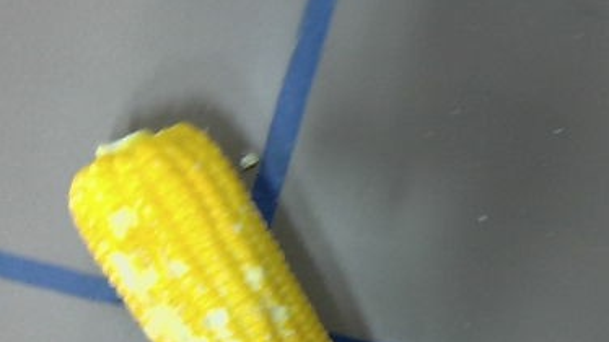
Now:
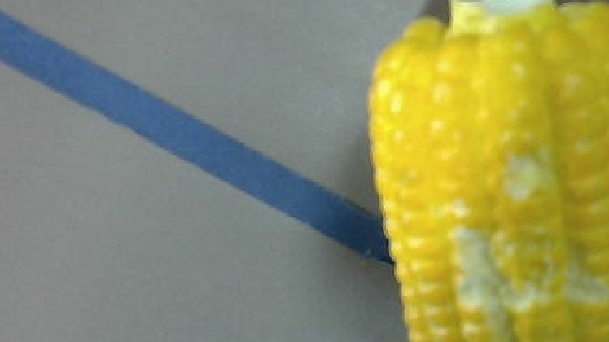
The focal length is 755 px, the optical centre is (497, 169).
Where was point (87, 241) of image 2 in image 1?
out of view
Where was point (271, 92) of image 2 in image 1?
[6, 215]
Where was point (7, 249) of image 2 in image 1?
out of view
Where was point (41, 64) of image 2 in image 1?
out of view
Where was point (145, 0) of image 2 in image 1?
out of view
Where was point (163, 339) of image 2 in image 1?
out of view
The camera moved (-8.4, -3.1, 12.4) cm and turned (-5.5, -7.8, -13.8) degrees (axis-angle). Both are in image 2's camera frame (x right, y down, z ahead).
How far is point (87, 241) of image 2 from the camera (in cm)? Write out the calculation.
Match in image 1: out of view, so can't triangulate
Estimated depth: about 17.3 cm
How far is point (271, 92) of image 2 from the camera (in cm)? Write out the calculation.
Match in image 1: (6, 215)
Lens distortion: small
Without the rotation = (6, 215) rotated by (5.5, 7.8, 13.8) degrees = (149, 44)
Shift in x = 149 - 271 = -122 px
Pixels from centre = 149 - 497 = -348 px
Depth = (focal length * move right - pixels from centre * move ahead) / shift = (755 * (-8.4) - (-348) * 12.4) / (-122) = (-6342 - (-4315.2)) / (-122) = -2026.8 / (-122) = 16.6 cm
